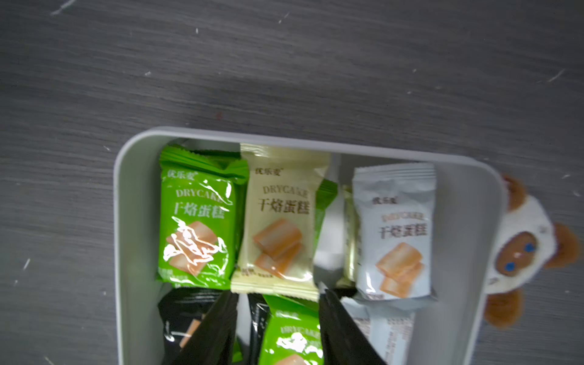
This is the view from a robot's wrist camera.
Input: teleop check: sideways distance from claw to the brown-and-white plush toy at (521, 246)? In millimeters, please.
Output: I'd say 145 mm to the right.
Input: Compute the distance along the gripper's forward axis from the finger tips to the brown-and-white plush toy at (521, 246). In millimeters, please.
Output: Looks like 35 mm.
